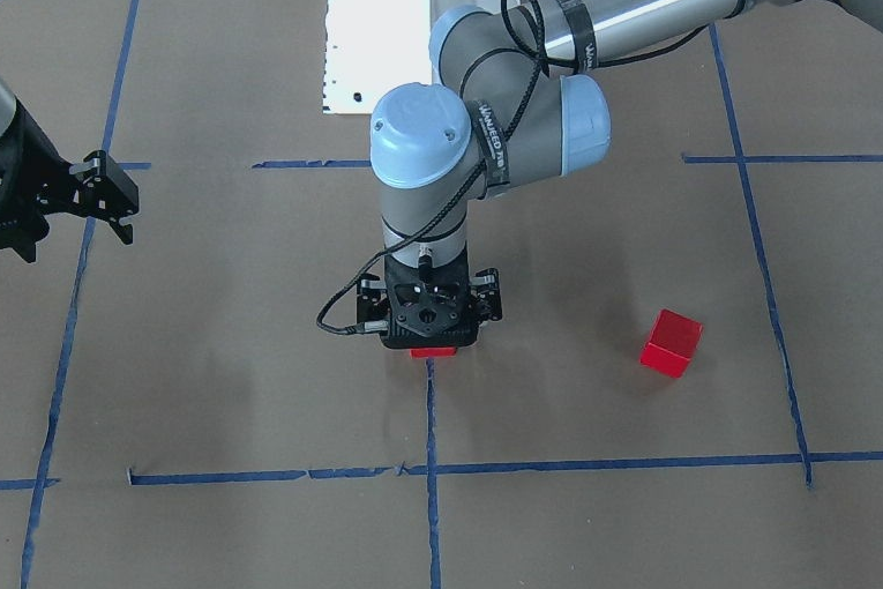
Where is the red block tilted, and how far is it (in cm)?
(670, 349), 84.9 cm
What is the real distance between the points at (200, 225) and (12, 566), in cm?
41.8
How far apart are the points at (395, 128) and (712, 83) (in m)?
0.64
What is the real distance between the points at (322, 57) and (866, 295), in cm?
75.3
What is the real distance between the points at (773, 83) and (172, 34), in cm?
81.1
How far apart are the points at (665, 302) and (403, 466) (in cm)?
35.8
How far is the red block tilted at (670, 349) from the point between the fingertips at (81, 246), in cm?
59.4
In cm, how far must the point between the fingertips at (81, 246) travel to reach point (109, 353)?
16.1
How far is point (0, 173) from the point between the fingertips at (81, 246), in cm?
17.0
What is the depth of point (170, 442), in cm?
83.7
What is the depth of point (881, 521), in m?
0.84
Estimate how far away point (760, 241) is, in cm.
97.0
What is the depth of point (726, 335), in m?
0.92
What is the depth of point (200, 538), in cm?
79.9
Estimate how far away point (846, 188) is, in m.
1.01
